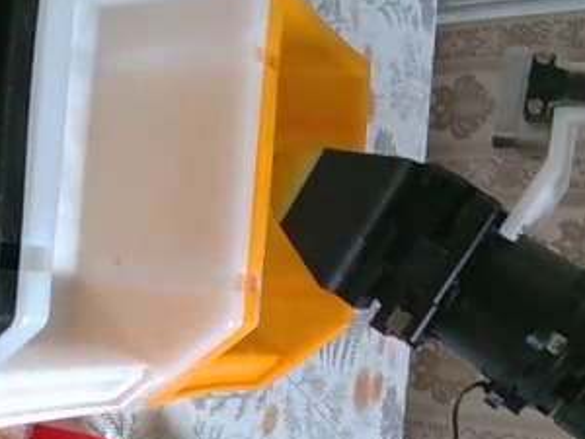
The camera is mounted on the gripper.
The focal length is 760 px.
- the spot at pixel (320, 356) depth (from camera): 57.1 centimeters
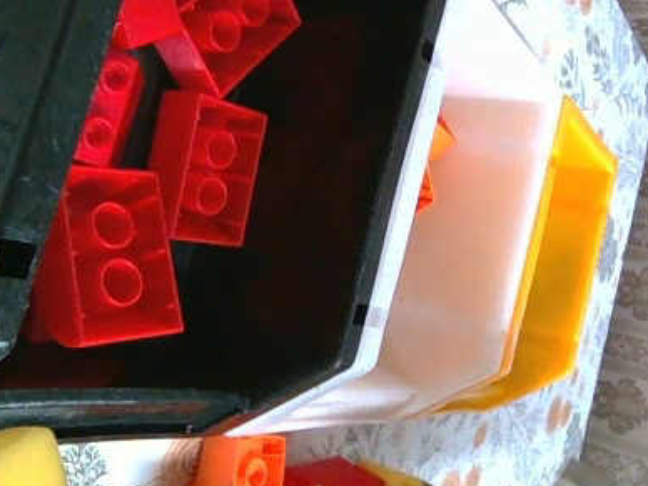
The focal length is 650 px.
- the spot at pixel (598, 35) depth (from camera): 56.1 centimeters
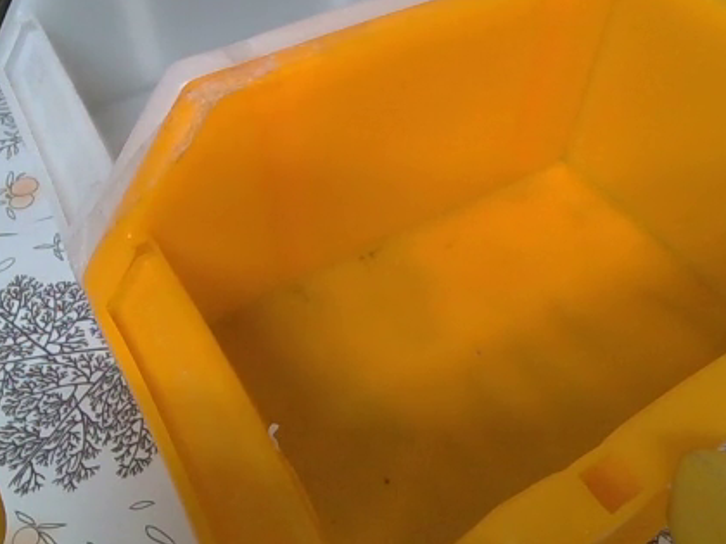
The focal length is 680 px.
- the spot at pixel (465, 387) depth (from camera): 19.2 centimeters
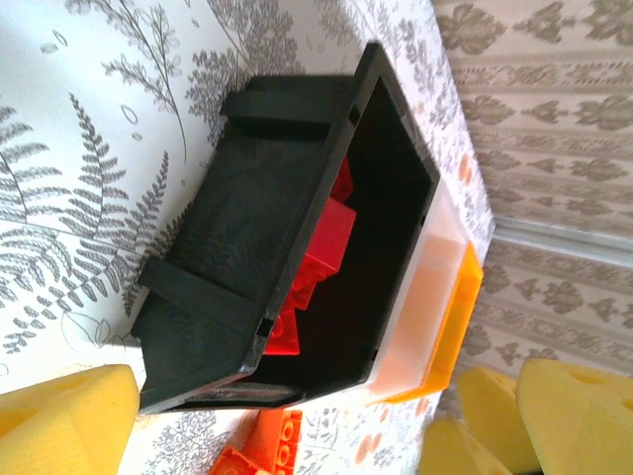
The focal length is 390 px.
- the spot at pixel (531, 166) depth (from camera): 59.9 centimeters
